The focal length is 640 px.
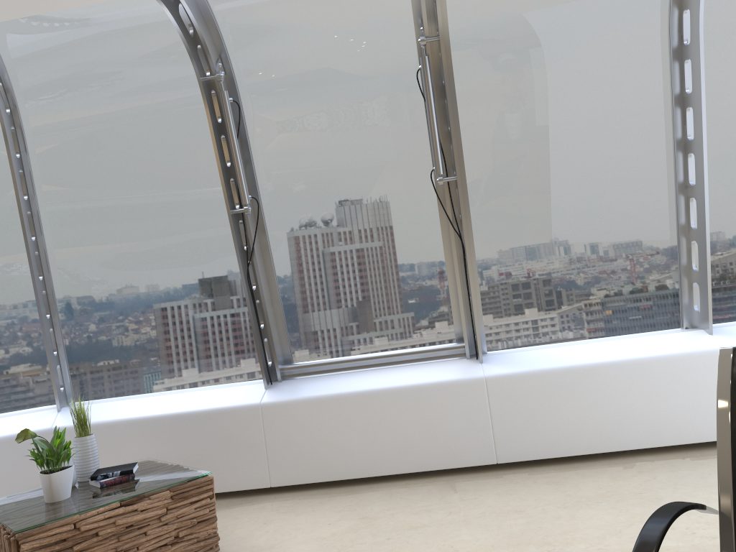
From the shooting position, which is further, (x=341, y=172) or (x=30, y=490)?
(x=341, y=172)

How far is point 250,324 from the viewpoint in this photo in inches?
190

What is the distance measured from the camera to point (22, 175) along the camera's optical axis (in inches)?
180

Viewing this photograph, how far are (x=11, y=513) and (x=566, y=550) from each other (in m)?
2.64

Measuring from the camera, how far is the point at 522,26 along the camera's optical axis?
4129mm

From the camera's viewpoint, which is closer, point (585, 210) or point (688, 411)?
point (688, 411)

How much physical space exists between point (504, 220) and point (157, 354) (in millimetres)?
2807

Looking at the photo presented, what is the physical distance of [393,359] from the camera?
4625mm

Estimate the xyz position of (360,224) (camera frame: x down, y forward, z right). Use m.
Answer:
(-0.37, 4.57, -0.05)

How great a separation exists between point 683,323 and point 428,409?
6.42 ft

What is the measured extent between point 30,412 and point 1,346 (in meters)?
0.54

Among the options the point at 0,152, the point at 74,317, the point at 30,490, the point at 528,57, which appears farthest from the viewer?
the point at 74,317

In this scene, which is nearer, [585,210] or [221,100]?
[221,100]

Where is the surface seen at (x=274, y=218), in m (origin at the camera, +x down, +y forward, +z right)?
(-0.42, 4.60, -0.67)

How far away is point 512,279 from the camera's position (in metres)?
4.59

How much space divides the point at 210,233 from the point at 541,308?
2.48m

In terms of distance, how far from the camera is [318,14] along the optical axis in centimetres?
407

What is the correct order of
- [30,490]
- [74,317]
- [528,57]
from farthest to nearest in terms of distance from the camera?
[74,317] → [528,57] → [30,490]

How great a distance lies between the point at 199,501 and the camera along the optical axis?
3357 millimetres

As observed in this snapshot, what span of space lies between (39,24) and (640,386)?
4.45 meters

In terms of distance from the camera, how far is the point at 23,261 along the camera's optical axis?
4751 mm

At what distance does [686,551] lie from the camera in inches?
105

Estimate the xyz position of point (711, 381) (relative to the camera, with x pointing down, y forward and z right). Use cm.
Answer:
(67, 406, 219)
